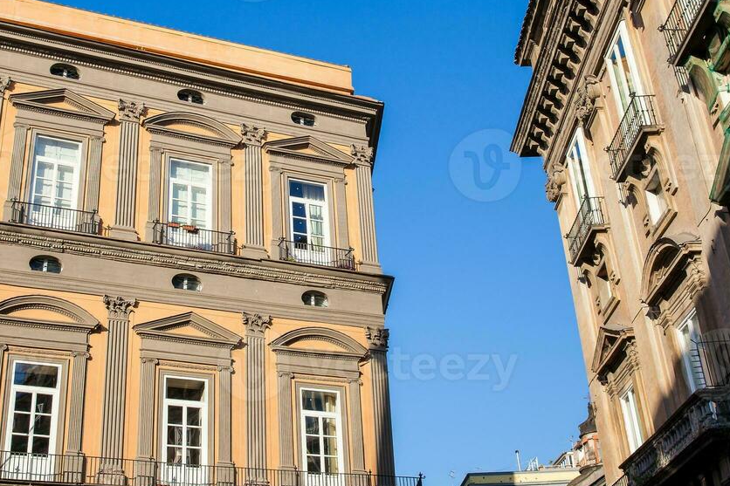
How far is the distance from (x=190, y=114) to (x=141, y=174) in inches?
98.1

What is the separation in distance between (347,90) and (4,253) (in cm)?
1244

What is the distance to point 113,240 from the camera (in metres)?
25.2

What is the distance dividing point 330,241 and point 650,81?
1013 centimetres

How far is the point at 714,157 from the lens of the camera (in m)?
19.3

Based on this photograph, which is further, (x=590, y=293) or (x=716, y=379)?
(x=590, y=293)

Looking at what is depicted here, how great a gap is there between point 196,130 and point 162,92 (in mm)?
1437

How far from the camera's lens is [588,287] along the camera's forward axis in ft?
88.0

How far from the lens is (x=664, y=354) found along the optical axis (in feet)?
71.3

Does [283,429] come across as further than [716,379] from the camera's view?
Yes

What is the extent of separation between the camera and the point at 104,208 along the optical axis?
25902 millimetres

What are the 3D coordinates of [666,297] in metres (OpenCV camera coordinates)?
(6.20, 1.10, 21.53)

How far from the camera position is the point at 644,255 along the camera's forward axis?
2275cm

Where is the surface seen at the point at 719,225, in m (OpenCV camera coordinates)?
(6.47, -0.33, 19.06)

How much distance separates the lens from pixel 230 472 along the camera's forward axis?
24.0 meters

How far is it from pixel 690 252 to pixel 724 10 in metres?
4.62

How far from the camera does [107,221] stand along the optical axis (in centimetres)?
2575

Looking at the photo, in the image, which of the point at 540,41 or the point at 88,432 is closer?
the point at 88,432

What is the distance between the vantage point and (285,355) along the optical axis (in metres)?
26.0

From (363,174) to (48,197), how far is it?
9.11 metres

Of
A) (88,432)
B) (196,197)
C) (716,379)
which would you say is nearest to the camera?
(716,379)

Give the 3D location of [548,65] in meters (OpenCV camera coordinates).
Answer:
(4.91, -4.78, 27.54)

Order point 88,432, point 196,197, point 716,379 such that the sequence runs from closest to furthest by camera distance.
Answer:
1. point 716,379
2. point 88,432
3. point 196,197
